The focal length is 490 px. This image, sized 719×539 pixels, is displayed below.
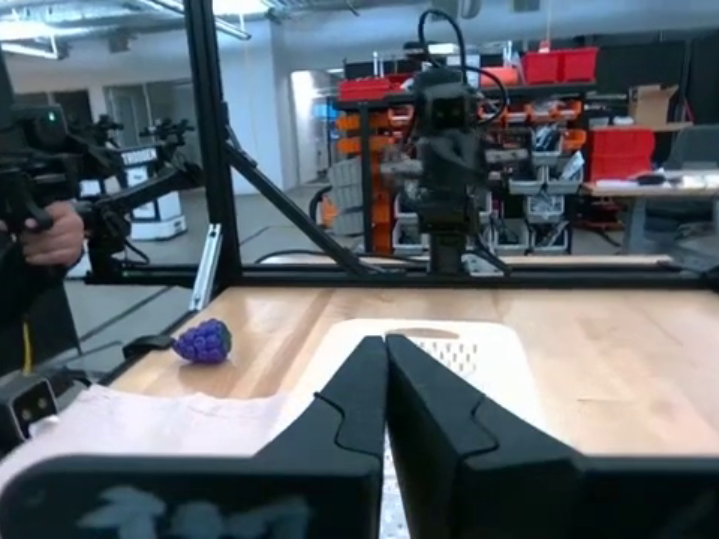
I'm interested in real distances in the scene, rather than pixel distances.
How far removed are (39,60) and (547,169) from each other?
5.295 m

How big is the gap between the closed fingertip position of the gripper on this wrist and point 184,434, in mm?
395

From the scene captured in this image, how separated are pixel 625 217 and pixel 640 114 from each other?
159.4 cm

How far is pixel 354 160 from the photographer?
3.394 m

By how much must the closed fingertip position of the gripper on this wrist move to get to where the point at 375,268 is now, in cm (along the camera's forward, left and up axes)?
(74.4, -2.2, 2.1)

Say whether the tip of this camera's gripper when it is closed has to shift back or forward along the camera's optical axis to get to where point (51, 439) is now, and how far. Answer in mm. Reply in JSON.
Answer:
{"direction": "forward", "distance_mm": 323}

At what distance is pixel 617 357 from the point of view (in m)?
0.564

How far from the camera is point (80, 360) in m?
2.979

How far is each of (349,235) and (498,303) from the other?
2833mm

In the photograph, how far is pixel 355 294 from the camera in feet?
2.721

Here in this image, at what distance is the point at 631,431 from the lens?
42.6cm

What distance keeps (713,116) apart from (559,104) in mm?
2751

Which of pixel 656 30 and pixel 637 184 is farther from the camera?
pixel 656 30

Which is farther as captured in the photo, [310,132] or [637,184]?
[310,132]

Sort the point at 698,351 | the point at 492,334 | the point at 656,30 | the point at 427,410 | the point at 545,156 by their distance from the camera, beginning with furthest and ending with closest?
the point at 656,30
the point at 545,156
the point at 698,351
the point at 492,334
the point at 427,410

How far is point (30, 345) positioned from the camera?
2794mm

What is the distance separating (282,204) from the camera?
2.773ft

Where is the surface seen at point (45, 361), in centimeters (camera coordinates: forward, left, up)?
(289.9, 197.7, -58.0)

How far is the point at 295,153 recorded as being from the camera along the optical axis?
553.3 centimetres

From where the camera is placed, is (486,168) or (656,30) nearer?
(486,168)

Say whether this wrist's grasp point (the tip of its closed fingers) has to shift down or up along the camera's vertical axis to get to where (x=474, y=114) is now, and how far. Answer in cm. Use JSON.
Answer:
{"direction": "up", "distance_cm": 20.8}

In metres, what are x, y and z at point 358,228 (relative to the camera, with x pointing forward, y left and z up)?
(3.495, 0.011, 0.296)

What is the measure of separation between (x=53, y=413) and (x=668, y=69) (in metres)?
5.410

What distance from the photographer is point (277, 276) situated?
89.1cm

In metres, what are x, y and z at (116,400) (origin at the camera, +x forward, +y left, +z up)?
(0.500, 0.262, -0.141)

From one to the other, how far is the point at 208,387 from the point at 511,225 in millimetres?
2620

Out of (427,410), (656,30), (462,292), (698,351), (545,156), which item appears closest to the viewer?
(427,410)
